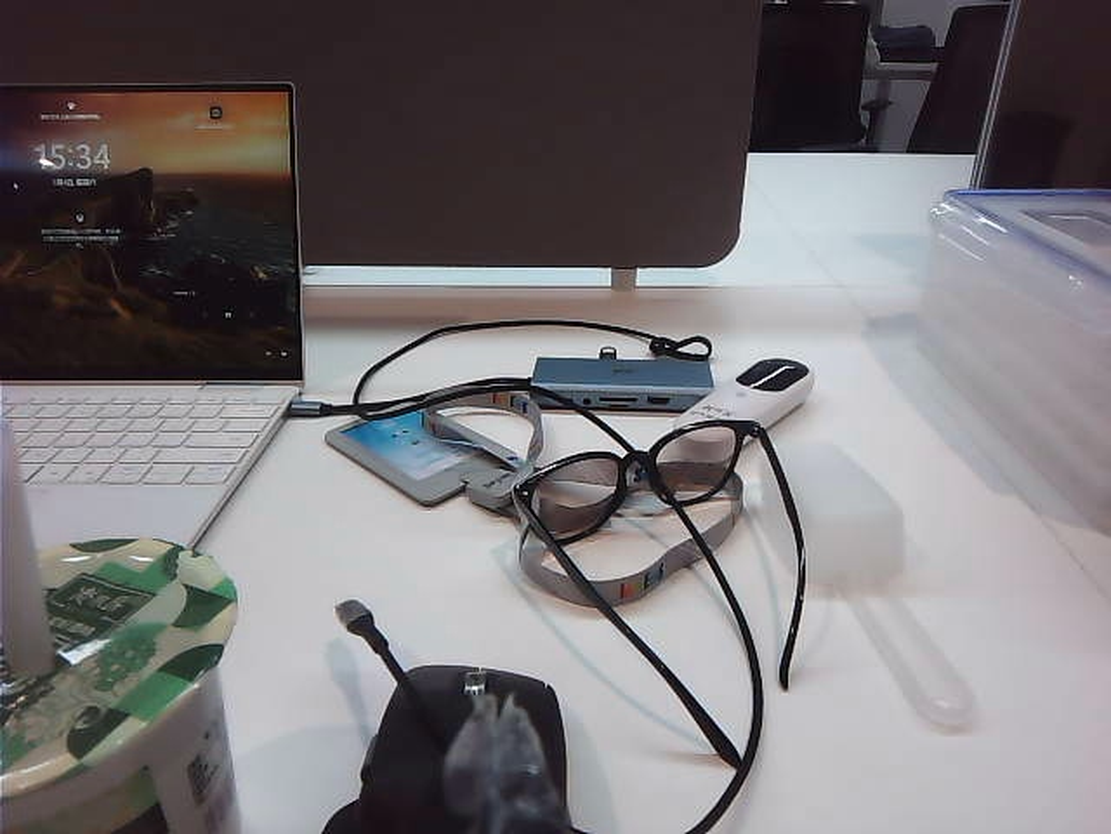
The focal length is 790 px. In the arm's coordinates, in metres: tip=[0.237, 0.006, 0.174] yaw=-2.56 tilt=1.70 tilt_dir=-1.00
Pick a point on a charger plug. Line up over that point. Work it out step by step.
Charger plug: pixel (351, 612)
Going straight down, the gripper lands: below the image
Gap right in the image ≈ -0.079 m
Gap up in the image ≈ 0.160 m
Image right, in the arm's axes = (cos(yaw), sin(yaw)) = (cos(-2.56), sin(-2.56)) = (-0.836, -0.549)
Image up, in the arm's axes = (-sin(yaw), cos(yaw)) = (0.549, -0.836)
Move = gap right · image right + gap up · image up = -0.079 · (-0.836, -0.549) + 0.160 · (0.549, -0.836) = (0.154, -0.090) m
Target = tip + move = (0.237, 0.006) + (0.154, -0.090) = (0.391, -0.084) m
Length of the move = √(0.154² + (-0.090)²) = 0.178 m
Lined up to begin with (within 0.02 m)? 0.178 ≥ 0.02, so no
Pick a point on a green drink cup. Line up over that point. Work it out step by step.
Green drink cup: pixel (105, 697)
Going straight down, the gripper lands: below the image
Gap right in the image ≈ -0.101 m
Gap up in the image ≈ 0.064 m
Image right, in the arm's axes = (cos(yaw), sin(yaw)) = (cos(-2.56), sin(-2.56)) = (-0.836, -0.549)
Image up, in the arm's axes = (-sin(yaw), cos(yaw)) = (0.549, -0.836)
Move = gap right · image right + gap up · image up = -0.101 · (-0.836, -0.549) + 0.064 · (0.549, -0.836) = (0.120, 0.002) m
Target = tip + move = (0.237, 0.006) + (0.120, 0.002) = (0.357, 0.008) m
Length of the move = √(0.120² + 0.002²) = 0.120 m
Lined up to begin with (within 0.02 m)? 0.120 ≥ 0.02, so no
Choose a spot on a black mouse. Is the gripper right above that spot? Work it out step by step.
Black mouse: pixel (419, 765)
Going straight down, the gripper lands: below the image
Gap right in the image ≈ -0.041 m
Gap up in the image ≈ 0.090 m
Image right, in the arm's axes = (cos(yaw), sin(yaw)) = (cos(-2.56), sin(-2.56)) = (-0.836, -0.549)
Image up, in the arm's axes = (-sin(yaw), cos(yaw)) = (0.549, -0.836)
Move = gap right · image right + gap up · image up = -0.041 · (-0.836, -0.549) + 0.090 · (0.549, -0.836) = (0.084, -0.053) m
Target = tip + move = (0.237, 0.006) + (0.084, -0.053) = (0.321, -0.047) m
Length of the move = √(0.084² + (-0.053)²) = 0.099 m
Lined up (within 0.02 m)? 0.099 ≥ 0.02, so no
